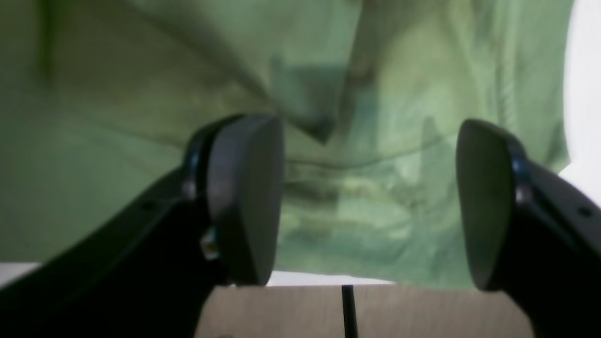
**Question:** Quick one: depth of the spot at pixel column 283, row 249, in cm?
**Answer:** approx. 19.1 cm

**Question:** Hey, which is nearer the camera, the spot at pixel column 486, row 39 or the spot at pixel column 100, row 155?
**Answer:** the spot at pixel column 486, row 39

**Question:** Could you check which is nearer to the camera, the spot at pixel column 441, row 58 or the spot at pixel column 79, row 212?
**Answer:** the spot at pixel column 441, row 58

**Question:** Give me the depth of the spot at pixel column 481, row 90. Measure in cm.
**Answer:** approx. 15.6 cm

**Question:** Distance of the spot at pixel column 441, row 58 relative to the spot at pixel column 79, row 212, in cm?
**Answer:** approx. 16.6 cm

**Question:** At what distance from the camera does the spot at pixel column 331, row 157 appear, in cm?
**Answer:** approx. 17.0 cm

